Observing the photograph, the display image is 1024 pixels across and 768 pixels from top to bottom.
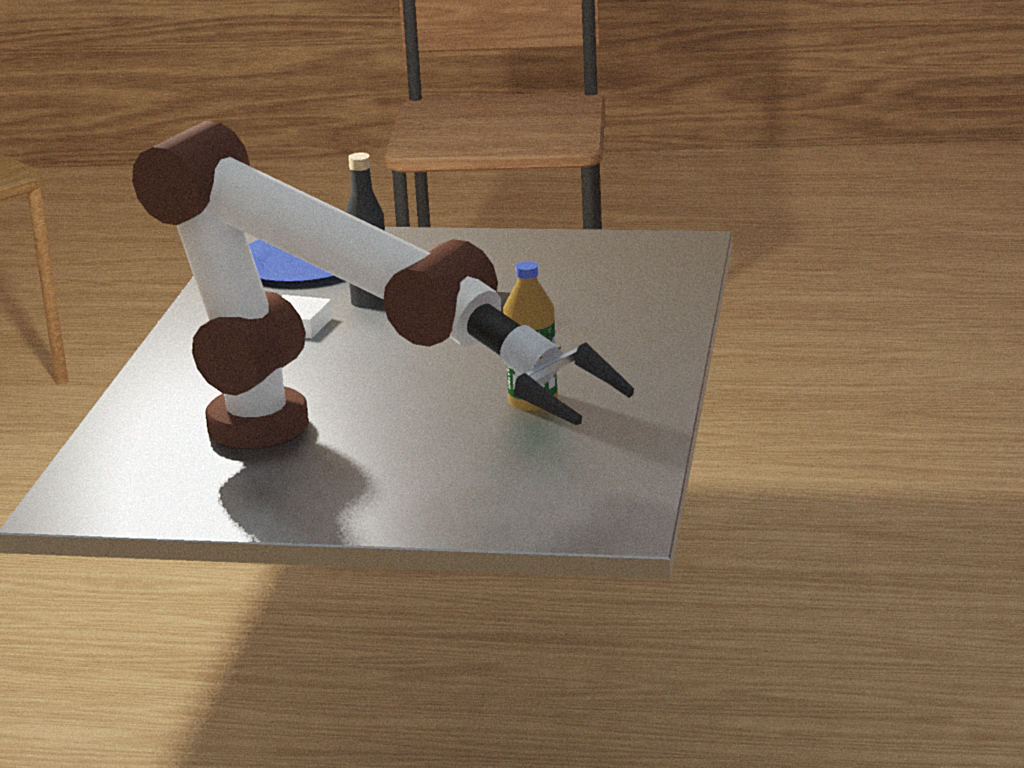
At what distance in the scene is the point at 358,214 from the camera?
10.633 feet

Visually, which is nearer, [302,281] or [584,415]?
[584,415]

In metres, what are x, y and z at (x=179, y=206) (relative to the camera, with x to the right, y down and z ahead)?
(-0.422, -0.225, 2.777)

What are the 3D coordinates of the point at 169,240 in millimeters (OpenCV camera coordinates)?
(-833, -349, 5327)

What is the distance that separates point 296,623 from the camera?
3.650 metres

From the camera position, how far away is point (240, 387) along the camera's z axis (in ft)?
9.344

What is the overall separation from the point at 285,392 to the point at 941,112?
10.350 feet

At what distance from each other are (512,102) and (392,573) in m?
1.306

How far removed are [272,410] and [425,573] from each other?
949mm

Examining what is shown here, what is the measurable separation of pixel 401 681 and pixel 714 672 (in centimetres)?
49.5

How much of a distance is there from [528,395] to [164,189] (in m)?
0.546

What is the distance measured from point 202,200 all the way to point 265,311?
17.9cm

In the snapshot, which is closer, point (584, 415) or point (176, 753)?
point (584, 415)

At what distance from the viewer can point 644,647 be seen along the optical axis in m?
3.530

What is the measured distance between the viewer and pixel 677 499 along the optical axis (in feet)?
8.847

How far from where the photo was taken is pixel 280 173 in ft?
18.836

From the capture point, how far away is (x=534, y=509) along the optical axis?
269.1cm

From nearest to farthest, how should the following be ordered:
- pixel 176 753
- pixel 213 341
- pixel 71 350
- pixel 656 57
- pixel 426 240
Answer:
pixel 213 341 < pixel 176 753 < pixel 426 240 < pixel 71 350 < pixel 656 57

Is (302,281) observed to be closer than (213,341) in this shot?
No

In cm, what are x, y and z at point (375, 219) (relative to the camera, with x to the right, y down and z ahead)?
(-20.3, -24.4, 324.7)

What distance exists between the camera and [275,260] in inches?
137.32

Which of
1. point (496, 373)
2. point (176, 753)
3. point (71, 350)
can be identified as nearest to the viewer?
point (496, 373)

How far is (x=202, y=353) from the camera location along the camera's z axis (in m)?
2.857
